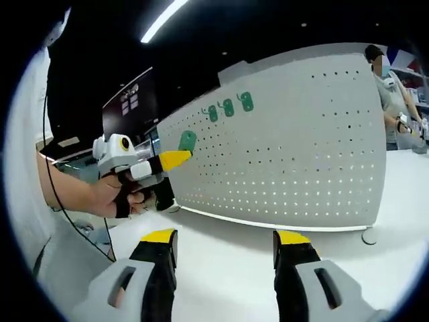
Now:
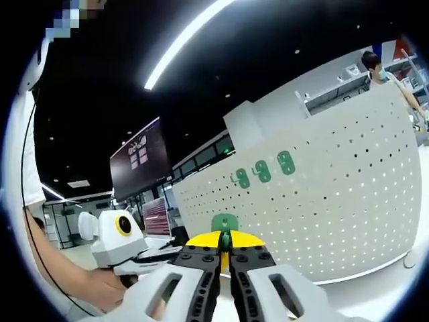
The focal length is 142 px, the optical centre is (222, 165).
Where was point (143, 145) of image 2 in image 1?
[135, 92]
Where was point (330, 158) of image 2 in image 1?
[283, 102]
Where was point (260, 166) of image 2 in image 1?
[227, 103]
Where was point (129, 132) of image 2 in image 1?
[122, 84]
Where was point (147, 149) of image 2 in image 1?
[138, 95]
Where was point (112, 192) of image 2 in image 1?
hidden
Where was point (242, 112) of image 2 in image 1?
[238, 70]
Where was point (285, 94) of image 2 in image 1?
[284, 61]
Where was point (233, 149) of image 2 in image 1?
hidden
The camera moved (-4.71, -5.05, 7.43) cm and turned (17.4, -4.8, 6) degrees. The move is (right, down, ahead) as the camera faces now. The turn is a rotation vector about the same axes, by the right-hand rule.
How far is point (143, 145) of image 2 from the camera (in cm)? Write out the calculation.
In image 1: (135, 92)
Lens distortion: too large to triangulate
Estimated depth ~ 71.5 cm
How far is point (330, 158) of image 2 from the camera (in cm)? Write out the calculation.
In image 1: (283, 102)
Lens distortion: too large to triangulate
Estimated depth ~ 18.9 cm
